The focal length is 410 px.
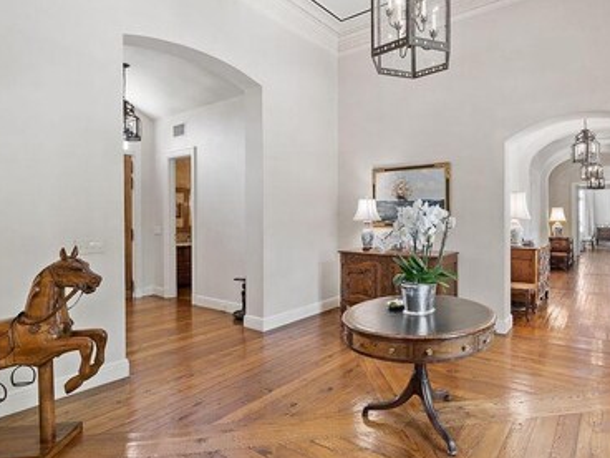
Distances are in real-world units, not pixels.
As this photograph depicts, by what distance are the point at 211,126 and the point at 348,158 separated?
2.08 meters

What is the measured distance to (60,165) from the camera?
129 inches

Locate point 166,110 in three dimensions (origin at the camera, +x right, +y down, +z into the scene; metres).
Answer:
(-2.05, -1.87, 6.90)

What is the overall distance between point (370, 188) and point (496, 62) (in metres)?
2.13

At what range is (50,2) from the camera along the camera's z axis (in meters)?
3.22

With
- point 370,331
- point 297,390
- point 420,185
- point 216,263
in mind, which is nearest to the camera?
point 370,331

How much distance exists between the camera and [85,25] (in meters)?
3.38

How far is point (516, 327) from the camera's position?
4.41 meters

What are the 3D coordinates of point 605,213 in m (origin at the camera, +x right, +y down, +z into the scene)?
(12.94, -0.67, 15.57)

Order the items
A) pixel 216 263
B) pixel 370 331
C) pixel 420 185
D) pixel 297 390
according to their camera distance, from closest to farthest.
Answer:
pixel 370 331 < pixel 297 390 < pixel 420 185 < pixel 216 263

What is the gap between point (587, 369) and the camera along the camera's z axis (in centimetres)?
307

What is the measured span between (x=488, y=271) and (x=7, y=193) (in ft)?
13.7

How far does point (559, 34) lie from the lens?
12.1ft

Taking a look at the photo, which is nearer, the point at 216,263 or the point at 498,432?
the point at 498,432

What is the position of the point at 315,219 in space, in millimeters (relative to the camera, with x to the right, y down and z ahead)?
(202, -127, 5450)

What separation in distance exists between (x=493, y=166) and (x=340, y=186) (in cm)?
217

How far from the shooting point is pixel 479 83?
14.0ft

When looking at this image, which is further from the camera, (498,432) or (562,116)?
(562,116)

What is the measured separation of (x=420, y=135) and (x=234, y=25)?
2340 millimetres

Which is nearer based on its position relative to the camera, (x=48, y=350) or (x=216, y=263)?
(x=48, y=350)

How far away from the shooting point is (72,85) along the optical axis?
10.9ft

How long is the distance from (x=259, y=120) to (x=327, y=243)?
72.5 inches

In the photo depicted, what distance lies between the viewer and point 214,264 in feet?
20.5
